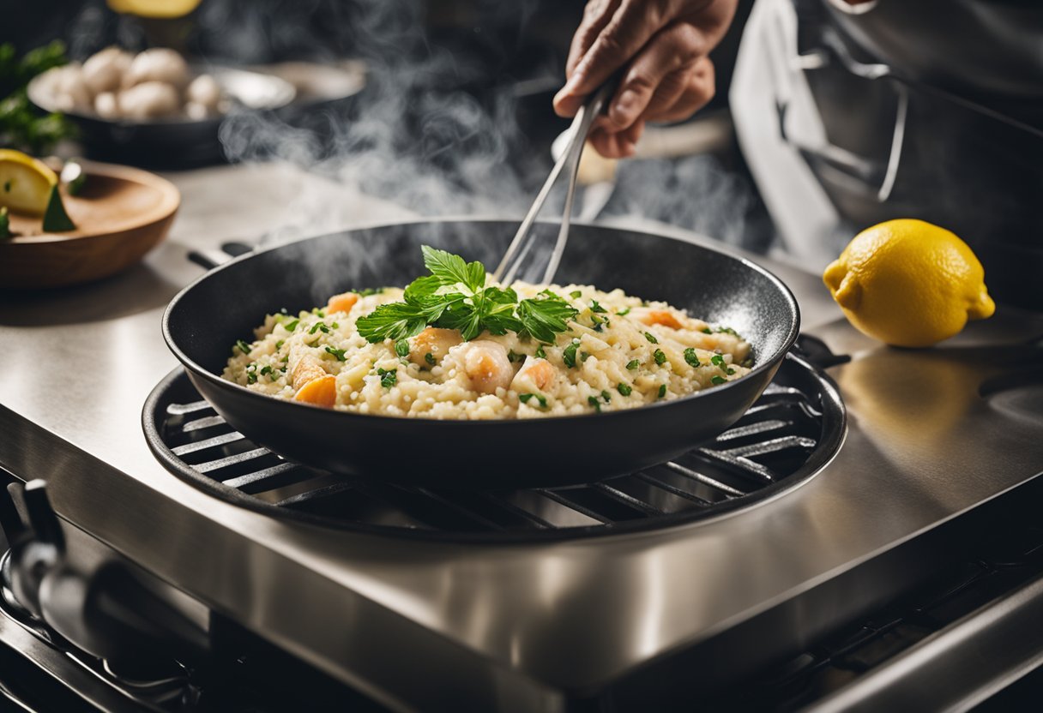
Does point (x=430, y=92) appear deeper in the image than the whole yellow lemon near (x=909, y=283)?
yes

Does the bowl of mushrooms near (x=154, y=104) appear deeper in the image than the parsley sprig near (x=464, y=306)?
yes

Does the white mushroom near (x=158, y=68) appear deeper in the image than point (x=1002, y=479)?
yes

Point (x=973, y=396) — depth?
28.4in

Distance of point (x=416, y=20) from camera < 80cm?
no

